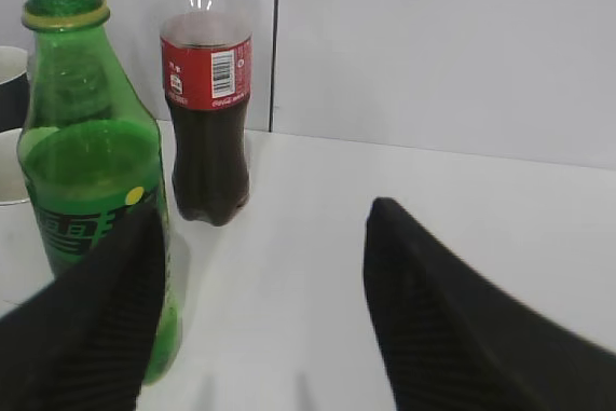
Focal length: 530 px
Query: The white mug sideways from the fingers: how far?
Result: left by 16.4 cm
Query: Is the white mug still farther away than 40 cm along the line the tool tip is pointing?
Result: no
